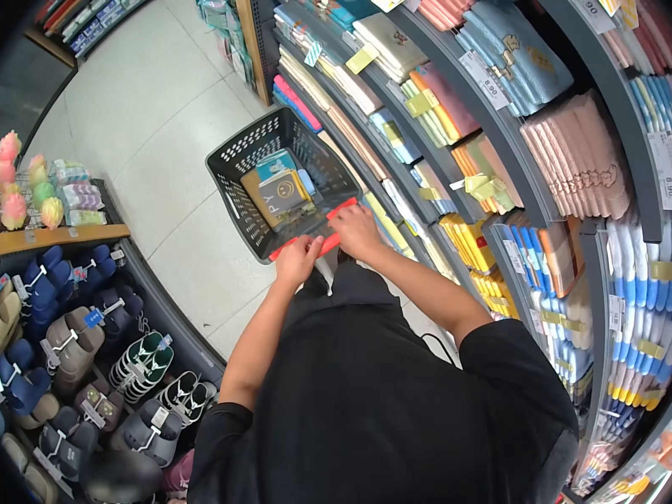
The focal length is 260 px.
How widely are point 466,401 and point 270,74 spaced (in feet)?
4.472

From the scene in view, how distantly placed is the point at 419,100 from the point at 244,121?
4.129ft

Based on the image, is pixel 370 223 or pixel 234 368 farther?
pixel 370 223

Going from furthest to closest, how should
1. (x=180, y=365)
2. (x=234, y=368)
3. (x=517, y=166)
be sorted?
1. (x=180, y=365)
2. (x=234, y=368)
3. (x=517, y=166)

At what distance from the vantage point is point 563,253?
1.277ft

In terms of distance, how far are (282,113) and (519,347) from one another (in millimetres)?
1036

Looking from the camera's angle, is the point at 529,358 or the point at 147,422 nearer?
the point at 529,358

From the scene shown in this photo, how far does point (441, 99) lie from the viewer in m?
0.417

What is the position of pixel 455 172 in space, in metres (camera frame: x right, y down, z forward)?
(0.270, -0.183, 0.526)

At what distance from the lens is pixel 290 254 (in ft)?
1.706

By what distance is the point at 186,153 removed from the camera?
1.351m

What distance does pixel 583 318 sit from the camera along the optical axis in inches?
15.17

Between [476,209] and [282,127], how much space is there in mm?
853

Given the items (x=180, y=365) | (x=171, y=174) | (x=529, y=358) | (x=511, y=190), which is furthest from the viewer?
(x=171, y=174)

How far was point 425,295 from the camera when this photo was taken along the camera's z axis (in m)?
0.426

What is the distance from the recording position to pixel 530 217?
353mm

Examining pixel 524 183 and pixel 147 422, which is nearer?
pixel 524 183

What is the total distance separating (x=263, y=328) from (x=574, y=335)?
781 mm

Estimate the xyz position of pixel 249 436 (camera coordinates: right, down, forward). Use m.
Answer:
(-0.100, 0.206, 0.224)

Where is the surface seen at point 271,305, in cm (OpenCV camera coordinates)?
(-12.0, 9.8, 45.8)

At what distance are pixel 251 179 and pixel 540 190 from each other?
1.300m

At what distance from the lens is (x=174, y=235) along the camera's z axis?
139.8 cm

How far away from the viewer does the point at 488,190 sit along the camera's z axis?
46.6 cm
